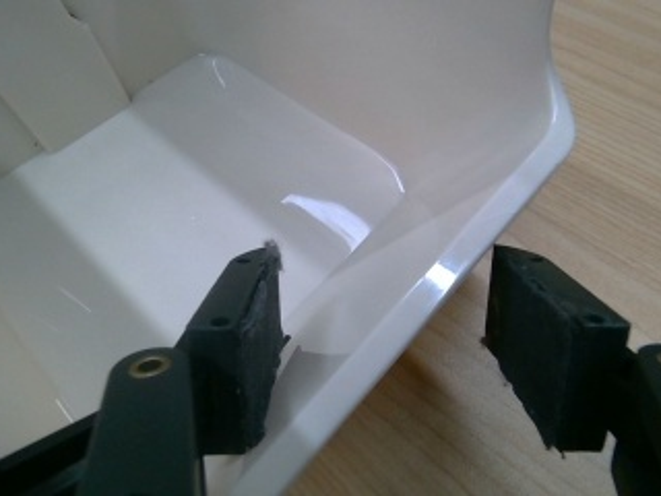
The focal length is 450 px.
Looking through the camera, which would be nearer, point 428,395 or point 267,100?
point 428,395

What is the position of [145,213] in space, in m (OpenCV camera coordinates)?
(-0.066, -0.012, 0.162)

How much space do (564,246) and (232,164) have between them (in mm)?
121

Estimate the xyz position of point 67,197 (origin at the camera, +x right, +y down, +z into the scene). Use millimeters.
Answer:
(-97, -19, 168)

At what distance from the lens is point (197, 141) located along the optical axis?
17.8 centimetres

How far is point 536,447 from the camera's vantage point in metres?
0.116

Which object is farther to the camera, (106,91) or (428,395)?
(106,91)

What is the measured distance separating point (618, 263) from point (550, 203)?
29 millimetres

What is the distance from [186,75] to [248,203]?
7.6 centimetres

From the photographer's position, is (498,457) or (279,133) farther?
(279,133)

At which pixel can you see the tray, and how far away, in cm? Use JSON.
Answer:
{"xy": [168, 187], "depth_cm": 16.7}

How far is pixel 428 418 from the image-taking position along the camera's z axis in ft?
0.399

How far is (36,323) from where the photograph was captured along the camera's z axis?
0.134 metres

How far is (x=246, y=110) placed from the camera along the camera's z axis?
0.606 ft

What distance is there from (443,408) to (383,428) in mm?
18

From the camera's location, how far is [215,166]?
0.561ft

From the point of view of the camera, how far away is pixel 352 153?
0.561 ft

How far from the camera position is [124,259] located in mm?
149
